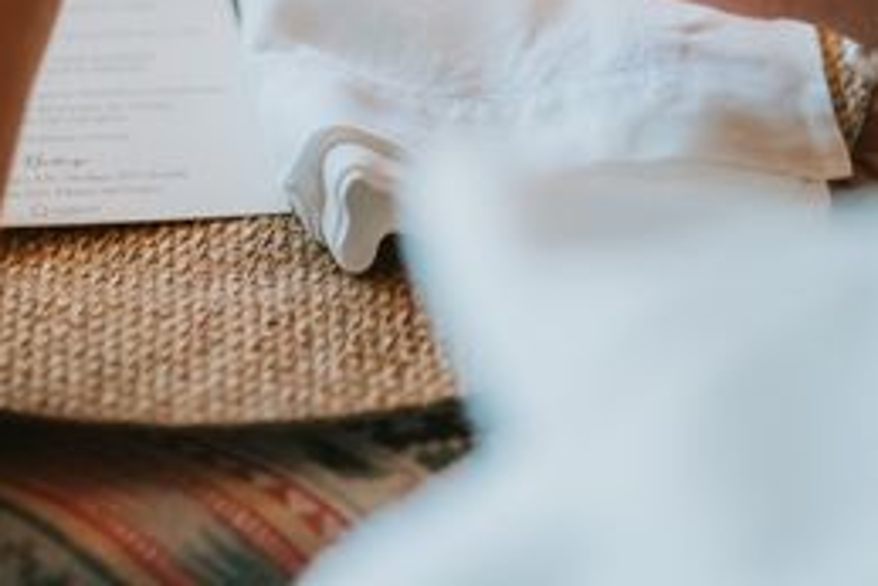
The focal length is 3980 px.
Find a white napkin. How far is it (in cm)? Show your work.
Location: (500, 72)
Endpoints: (242, 25), (832, 120)
Size in the image = √((832 - 242)² + (120 - 25)²) = 598 px
Actual size ≈ 14.2 cm
Distance from the camera = focal length × actual size / size in the image = 3980 × 14.2 / 598 = 94.5 cm
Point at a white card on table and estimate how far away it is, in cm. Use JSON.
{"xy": [103, 52], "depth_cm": 97.9}
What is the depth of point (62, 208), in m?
0.920
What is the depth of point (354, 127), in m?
0.919
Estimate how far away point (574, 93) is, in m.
0.945
